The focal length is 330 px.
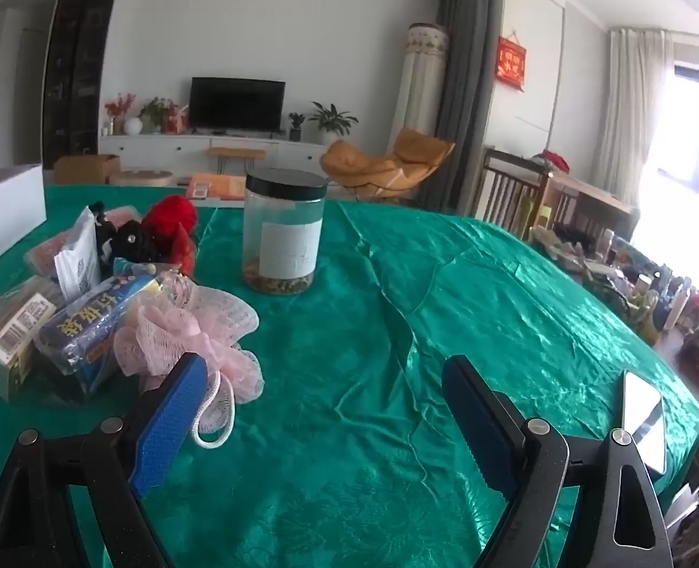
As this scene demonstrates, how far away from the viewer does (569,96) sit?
2.10 meters

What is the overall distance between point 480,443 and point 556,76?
10.409 ft

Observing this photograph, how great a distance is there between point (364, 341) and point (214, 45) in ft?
10.18

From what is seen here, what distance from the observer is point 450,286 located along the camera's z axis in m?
0.42

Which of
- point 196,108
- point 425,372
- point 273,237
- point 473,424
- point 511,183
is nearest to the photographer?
point 473,424

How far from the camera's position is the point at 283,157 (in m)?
2.69

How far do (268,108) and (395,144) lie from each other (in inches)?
45.68

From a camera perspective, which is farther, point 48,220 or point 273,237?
point 48,220

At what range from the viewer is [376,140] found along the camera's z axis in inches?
113.68

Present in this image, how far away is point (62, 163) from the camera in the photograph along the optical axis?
1945 mm

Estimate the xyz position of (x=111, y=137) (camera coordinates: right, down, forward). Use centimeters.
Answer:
(-217.0, -133.7, 222.1)

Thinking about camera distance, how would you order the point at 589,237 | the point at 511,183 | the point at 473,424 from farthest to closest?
the point at 511,183
the point at 589,237
the point at 473,424

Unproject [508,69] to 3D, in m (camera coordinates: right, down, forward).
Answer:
(1.257, -1.605, 1.915)

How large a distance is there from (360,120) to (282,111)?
0.72m

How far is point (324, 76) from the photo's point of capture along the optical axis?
252.4 cm

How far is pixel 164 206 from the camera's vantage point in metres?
0.36

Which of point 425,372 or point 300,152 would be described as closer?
point 425,372

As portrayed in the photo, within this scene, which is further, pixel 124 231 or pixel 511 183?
pixel 511 183

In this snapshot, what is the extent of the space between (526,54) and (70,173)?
3.99 metres

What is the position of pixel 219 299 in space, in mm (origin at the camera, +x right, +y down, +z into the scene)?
(-82, 10, 198)

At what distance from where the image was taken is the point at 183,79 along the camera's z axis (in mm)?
2266

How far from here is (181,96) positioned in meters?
2.34

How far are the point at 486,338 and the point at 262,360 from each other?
0.756ft
